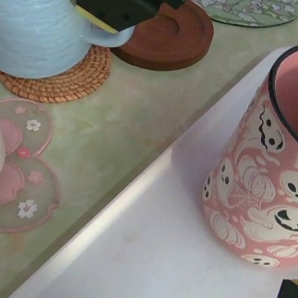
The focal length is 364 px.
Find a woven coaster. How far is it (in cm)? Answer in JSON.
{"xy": [69, 81], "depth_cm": 31.9}
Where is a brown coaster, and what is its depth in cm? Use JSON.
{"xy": [179, 36], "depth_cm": 35.4}
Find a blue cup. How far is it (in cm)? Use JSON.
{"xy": [27, 8], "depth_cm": 25.3}
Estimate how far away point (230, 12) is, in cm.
38.6
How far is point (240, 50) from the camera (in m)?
0.358
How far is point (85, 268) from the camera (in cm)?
23.5
